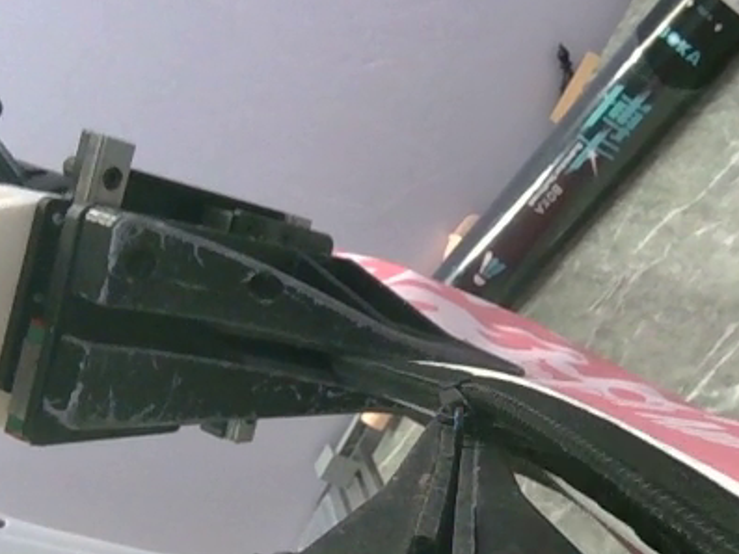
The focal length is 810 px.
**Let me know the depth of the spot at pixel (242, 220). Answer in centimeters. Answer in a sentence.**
The spot at pixel (242, 220) is at a depth of 24.9 cm.

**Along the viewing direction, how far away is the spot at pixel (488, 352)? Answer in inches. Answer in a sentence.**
In camera coordinates, the spot at pixel (488, 352) has a depth of 9.9 in.

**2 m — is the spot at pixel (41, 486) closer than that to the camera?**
yes

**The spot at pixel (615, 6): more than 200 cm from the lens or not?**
no

